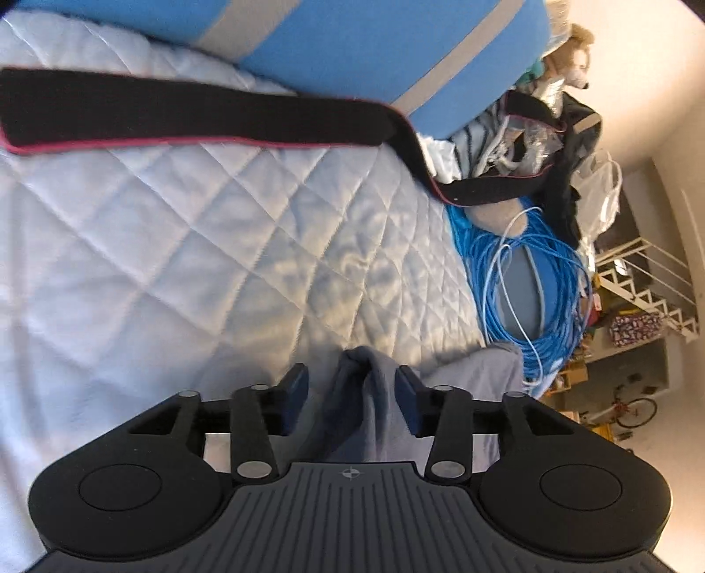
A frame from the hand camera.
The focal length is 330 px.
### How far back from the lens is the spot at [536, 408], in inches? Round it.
3 inches.

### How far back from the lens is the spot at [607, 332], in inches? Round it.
118 inches.

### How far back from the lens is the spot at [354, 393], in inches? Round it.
8 inches.

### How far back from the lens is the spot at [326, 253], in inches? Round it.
9 inches.

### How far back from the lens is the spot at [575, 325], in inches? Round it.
22 inches.

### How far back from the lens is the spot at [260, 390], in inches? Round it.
4 inches.

